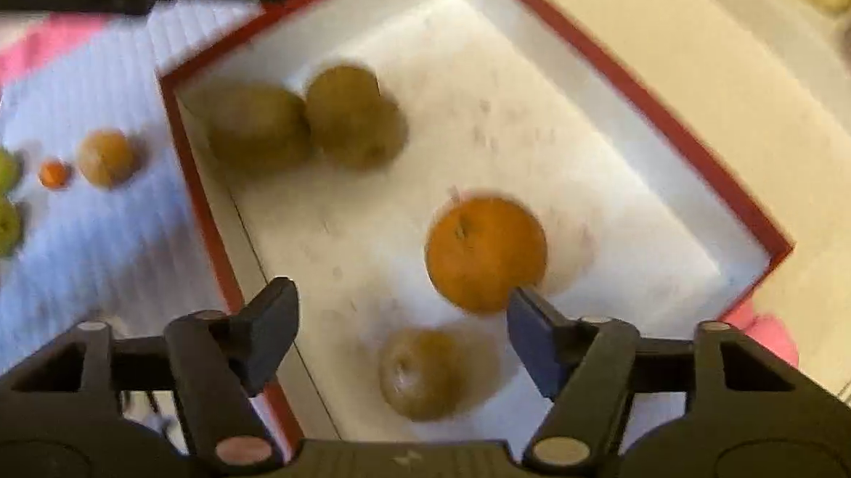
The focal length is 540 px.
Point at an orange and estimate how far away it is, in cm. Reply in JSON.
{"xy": [483, 251], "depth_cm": 23.8}
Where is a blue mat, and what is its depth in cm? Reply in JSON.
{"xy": [112, 228], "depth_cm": 34.0}
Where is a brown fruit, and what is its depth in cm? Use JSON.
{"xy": [420, 372], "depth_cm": 23.4}
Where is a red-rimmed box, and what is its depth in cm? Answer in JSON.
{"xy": [621, 91], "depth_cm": 26.6}
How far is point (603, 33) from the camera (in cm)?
42.2
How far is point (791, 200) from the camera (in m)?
0.32
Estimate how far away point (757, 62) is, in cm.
38.5
